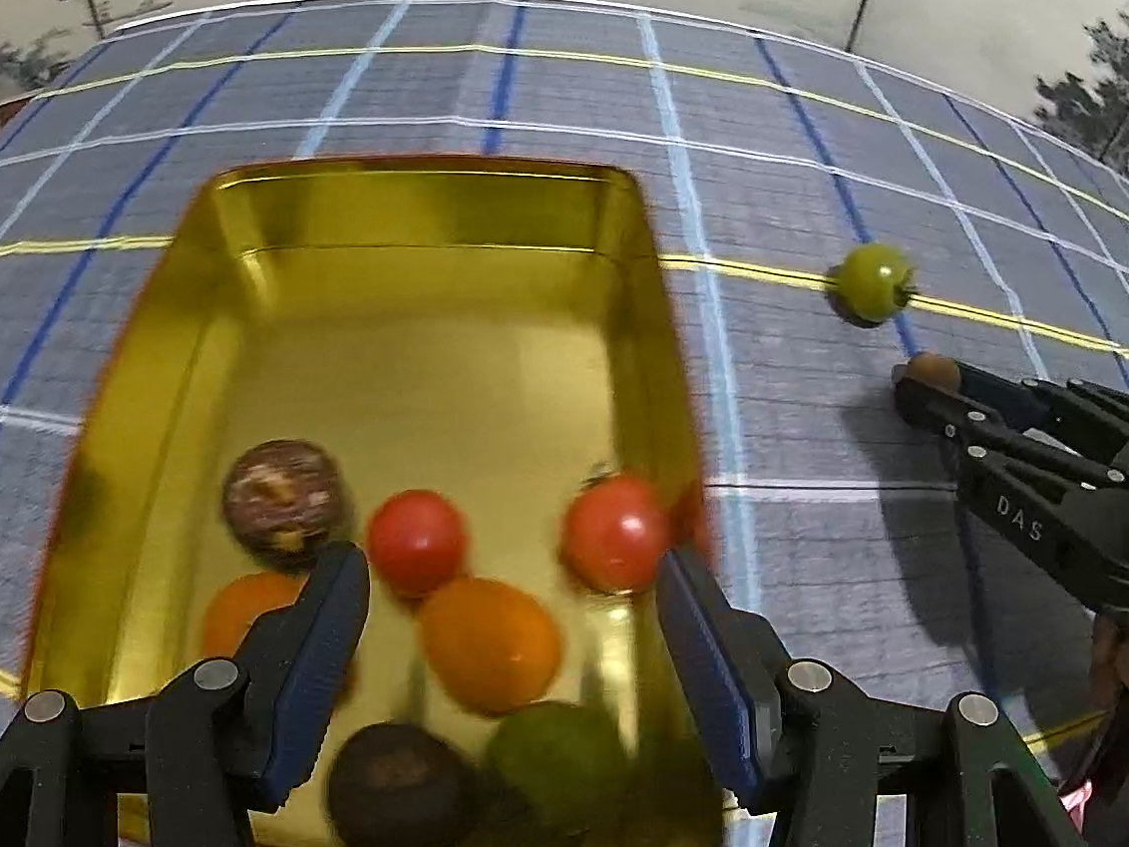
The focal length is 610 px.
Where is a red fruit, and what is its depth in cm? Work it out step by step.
Pixel: (614, 531)
Endpoints: (593, 588), (639, 477)
Size in the image = √((639 − 593)² + (588 − 477)²) = 120 px
Physical size ≈ 3.4 cm
Distance = focal length × physical size / size in the image = 610 × 3.4 / 120 = 17.3 cm
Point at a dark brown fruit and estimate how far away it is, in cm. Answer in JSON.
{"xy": [404, 797], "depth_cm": 12.3}
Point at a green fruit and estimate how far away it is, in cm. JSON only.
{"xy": [564, 756], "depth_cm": 12.5}
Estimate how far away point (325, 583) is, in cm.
9.6
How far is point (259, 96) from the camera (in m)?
0.352
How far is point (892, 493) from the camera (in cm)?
20.0
